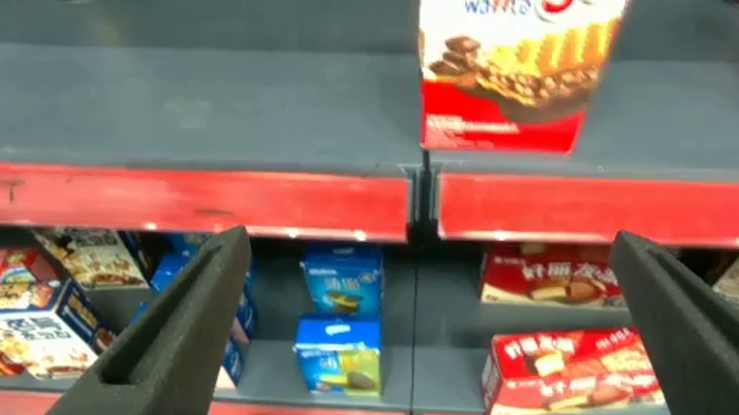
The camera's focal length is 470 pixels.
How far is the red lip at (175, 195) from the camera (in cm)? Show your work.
Physical size ~ 4.1 cm
Edges: (174, 230), (176, 170)
Size in pixels = sqrt((176 - 174)**2 + (230 - 170)**2) = 60 px
Distance = focal length * physical size / size in pixels = 470 * 4.1 / 60 = 32.1 cm
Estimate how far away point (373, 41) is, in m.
0.408
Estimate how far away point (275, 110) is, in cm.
34.6
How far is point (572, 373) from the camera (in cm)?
51.6
